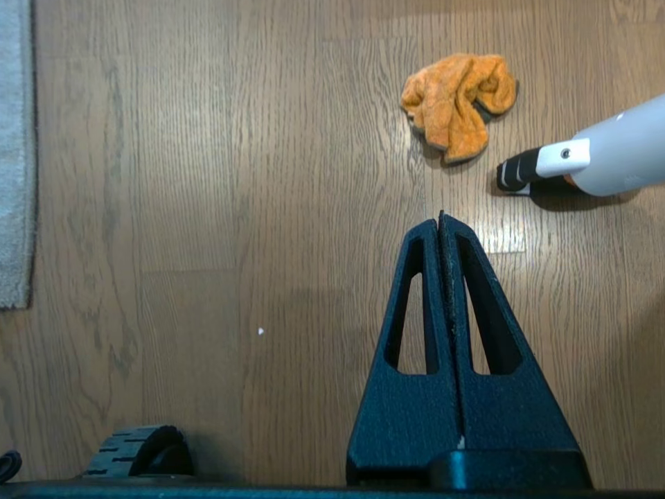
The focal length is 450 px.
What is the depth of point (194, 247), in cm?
58.3
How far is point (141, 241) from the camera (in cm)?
58.6
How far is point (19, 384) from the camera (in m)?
0.583
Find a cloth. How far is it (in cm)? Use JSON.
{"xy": [457, 103], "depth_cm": 53.4}
